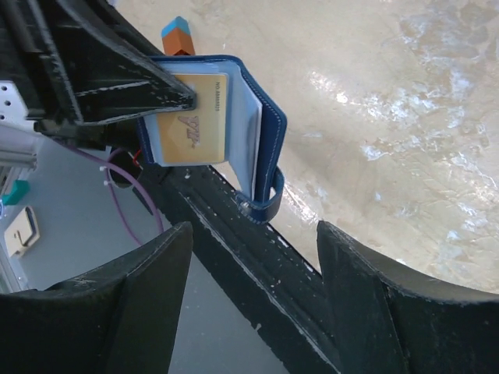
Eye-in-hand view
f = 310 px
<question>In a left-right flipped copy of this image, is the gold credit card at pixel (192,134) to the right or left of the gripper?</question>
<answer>right</answer>
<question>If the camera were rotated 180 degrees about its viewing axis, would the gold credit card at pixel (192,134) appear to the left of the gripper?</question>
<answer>no</answer>
